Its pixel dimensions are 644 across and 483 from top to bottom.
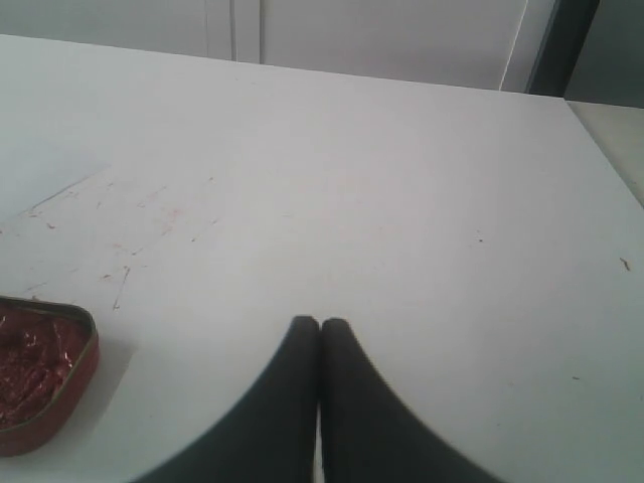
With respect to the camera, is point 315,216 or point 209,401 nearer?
point 209,401

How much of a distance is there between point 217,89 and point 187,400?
0.36 metres

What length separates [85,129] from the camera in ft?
1.37

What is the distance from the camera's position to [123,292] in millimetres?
273

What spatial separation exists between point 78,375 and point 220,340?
6.5cm

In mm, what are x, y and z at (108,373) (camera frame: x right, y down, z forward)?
(-98, 70, 231)

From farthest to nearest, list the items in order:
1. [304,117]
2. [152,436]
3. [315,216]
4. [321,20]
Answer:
[321,20] → [304,117] → [315,216] → [152,436]

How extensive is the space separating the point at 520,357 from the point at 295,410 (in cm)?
21.3

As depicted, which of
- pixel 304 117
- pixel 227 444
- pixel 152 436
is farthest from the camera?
pixel 304 117

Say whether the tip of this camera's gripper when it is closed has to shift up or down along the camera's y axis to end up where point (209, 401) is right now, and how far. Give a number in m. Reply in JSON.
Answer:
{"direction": "down", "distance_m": 0.049}

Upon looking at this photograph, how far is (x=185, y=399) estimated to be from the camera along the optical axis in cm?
22.3

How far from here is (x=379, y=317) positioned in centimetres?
27.3

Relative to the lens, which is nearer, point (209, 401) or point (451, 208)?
point (209, 401)

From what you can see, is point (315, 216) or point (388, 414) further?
point (315, 216)

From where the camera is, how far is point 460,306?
284 millimetres

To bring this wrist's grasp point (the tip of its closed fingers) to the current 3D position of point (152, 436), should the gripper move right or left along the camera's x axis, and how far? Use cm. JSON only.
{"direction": "left", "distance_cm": 7.0}

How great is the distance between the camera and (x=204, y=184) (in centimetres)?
36.4

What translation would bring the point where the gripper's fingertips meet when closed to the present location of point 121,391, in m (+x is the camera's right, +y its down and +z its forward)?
(-0.089, 0.045, 0.104)

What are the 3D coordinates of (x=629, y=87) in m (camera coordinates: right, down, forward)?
(0.415, -0.181, 0.673)

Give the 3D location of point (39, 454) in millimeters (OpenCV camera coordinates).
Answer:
(-112, 92, 199)

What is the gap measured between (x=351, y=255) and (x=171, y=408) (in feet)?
0.46

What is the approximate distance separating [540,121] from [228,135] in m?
0.31

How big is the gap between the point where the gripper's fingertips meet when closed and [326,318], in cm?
15.0

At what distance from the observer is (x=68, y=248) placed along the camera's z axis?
299 mm

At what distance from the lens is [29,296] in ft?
0.87

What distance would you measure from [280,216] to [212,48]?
0.41 meters

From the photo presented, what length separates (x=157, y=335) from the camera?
0.823 feet
